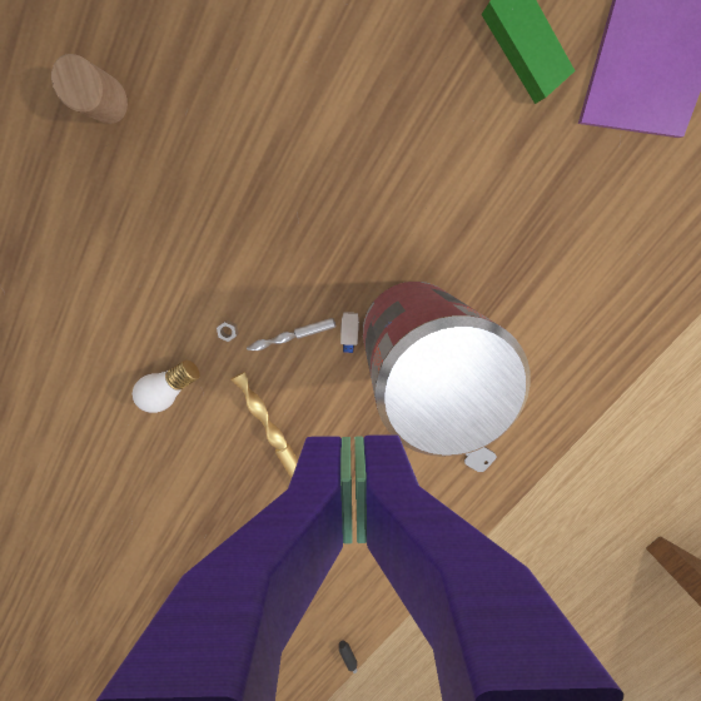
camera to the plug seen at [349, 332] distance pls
26 cm.
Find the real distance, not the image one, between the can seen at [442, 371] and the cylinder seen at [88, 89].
24 cm.
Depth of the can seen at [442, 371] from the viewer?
16 cm.
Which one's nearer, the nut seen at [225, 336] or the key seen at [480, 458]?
The nut.
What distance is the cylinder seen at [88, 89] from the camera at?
19 cm.
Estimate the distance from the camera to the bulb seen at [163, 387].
25 cm.
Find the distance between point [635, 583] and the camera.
128 cm.
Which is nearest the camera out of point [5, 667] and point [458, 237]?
Point [458, 237].
